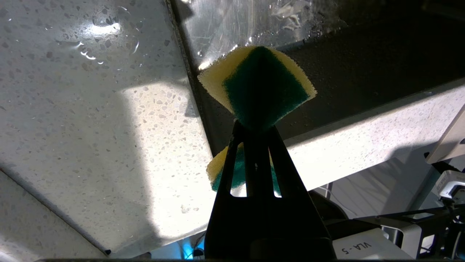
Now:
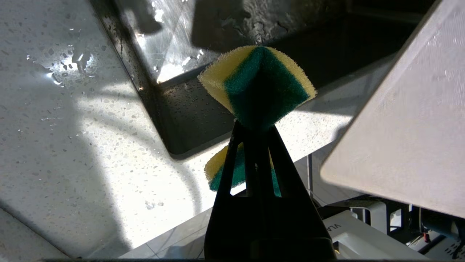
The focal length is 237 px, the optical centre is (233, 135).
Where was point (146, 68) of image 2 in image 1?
[189, 52]
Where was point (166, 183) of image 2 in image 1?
[206, 190]
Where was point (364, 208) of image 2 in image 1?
[397, 229]
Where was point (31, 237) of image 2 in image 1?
[65, 230]
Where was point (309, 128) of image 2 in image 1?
[365, 147]
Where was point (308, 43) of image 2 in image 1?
[372, 43]
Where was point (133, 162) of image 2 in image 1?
[176, 167]
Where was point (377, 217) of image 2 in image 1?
[410, 240]
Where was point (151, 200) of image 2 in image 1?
[187, 204]
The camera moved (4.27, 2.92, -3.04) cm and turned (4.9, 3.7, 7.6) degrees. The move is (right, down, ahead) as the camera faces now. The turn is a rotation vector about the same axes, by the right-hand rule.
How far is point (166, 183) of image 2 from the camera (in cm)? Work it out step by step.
In image 1: (206, 190)
Lens distortion: small
Without the rotation = (206, 190) rotated by (-4.9, -3.7, -7.6) degrees = (199, 217)
Shift in y = 217 - 183 = 34 px
Pixels from centre = 217 - 135 = 82 px
Depth = (focal length * move down - pixels from centre * move ahead) / shift = (237 * 2.92 - 82 * (-3.04)) / 34 = (692.04 - (-249.28)) / 34 = 941.32 / 34 = 27.7 cm
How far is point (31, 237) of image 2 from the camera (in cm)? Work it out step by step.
In image 1: (65, 230)
Lens distortion: small
Without the rotation = (65, 230) rotated by (-4.9, -3.7, -7.6) degrees = (50, 285)
Shift in y = 285 - 237 = 48 px
Pixels from centre = 285 - 135 = 150 px
Depth = (focal length * move down - pixels from centre * move ahead) / shift = (237 * 2.92 - 150 * (-3.04)) / 48 = (692.04 - (-456)) / 48 = 1148.04 / 48 = 23.9 cm
